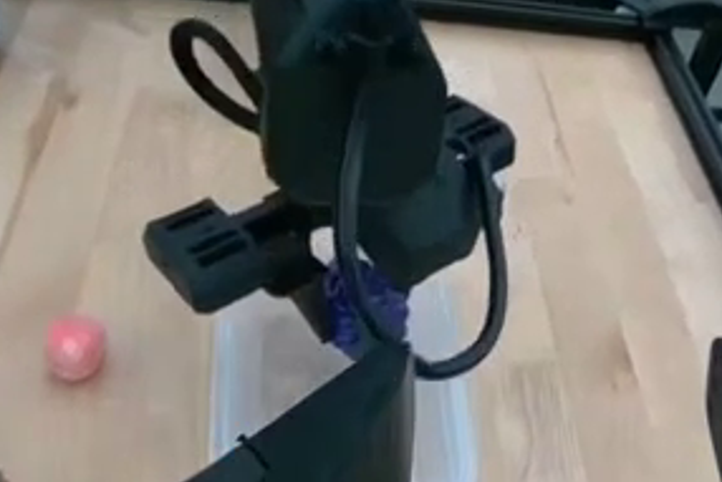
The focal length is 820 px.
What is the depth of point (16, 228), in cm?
49.1
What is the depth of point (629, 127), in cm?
69.0
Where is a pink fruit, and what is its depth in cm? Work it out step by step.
Position in the image: (76, 341)
Endpoints: (75, 316), (75, 382)
Span in the image = 382 - 316 = 66 px
Real span: about 3.4 cm
Depth = focal length * real span / span in the image = 820 * 3.4 / 66 = 42.2 cm
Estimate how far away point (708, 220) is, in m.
0.623
